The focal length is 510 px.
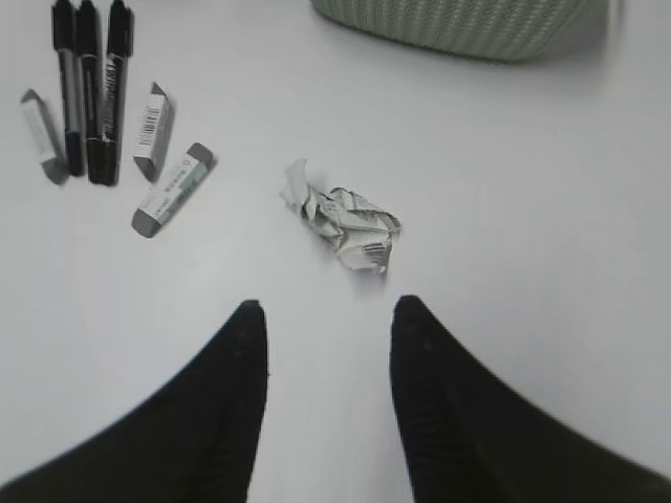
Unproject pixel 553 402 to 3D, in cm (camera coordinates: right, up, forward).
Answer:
(11.7, -9.2, 28.0)

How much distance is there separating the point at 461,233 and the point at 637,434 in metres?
0.141

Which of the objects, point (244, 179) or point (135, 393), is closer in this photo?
point (135, 393)

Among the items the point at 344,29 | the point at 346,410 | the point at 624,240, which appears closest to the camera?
the point at 346,410

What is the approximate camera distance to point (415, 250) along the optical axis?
30.5 cm

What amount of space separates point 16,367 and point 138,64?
20.0cm

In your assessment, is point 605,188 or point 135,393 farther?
point 605,188

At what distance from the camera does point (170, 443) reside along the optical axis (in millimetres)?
66

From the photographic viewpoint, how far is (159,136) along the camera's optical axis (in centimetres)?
31.8

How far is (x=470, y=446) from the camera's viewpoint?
66mm

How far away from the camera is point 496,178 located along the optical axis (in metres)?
0.321

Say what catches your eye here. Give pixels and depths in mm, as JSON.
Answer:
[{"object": "waste paper", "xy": [345, 222], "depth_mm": 302}]

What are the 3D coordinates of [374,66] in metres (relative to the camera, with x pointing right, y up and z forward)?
(0.025, 0.112, 0.347)

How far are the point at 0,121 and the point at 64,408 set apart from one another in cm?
18.5

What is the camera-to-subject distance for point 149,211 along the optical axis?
0.299 m

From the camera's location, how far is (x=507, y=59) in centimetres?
34.1

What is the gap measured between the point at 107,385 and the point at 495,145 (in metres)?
0.268

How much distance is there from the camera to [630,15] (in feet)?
1.194
